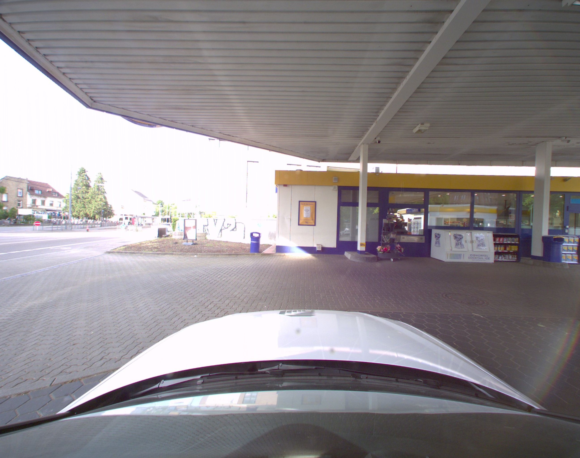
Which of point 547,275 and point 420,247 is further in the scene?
point 420,247

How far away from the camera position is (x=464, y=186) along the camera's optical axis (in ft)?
29.6

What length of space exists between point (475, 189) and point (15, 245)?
25.9 m

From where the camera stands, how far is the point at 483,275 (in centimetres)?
642

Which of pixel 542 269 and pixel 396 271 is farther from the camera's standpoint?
pixel 542 269

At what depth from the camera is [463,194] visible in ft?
34.0

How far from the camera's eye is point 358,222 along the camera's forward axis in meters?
8.83

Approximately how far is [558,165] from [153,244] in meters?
21.6

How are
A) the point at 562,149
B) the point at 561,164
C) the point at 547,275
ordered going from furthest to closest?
the point at 561,164 → the point at 562,149 → the point at 547,275

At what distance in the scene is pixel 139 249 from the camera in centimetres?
1112

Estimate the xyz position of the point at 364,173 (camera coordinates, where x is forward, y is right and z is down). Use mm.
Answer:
(8387, 2732, -2054)

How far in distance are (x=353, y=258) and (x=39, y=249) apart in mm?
17642

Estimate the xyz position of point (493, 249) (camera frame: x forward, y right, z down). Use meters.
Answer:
(8.21, 7.55, 0.83)

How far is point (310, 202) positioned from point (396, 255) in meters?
3.96

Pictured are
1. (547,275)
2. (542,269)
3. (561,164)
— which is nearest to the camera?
(547,275)

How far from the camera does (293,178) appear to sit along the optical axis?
9.27 metres

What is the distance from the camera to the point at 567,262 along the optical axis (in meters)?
8.46

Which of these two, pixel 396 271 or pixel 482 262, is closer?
pixel 396 271

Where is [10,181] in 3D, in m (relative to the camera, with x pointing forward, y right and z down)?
(58.04, -75.75, -12.15)

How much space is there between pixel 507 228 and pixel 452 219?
491 cm

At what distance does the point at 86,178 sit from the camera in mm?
64727

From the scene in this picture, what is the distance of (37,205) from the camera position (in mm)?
64446

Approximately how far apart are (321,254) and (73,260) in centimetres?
1060
